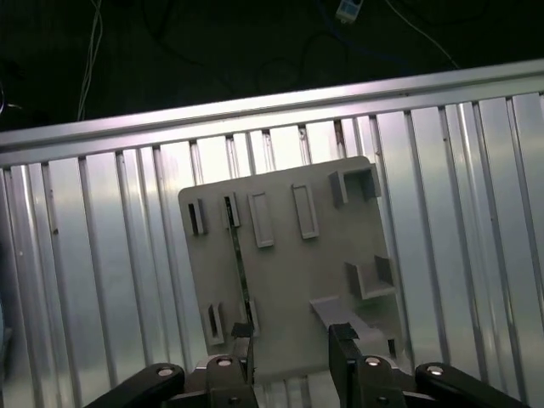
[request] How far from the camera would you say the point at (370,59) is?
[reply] 120.9 cm
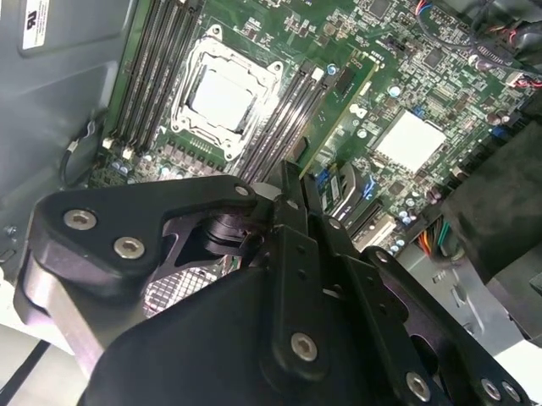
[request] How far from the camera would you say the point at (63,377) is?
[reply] 163.0 cm
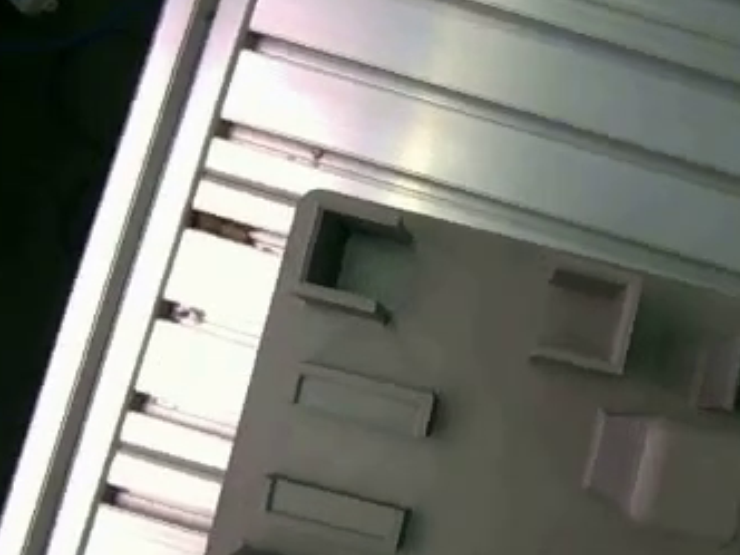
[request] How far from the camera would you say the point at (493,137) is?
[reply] 37.6 cm
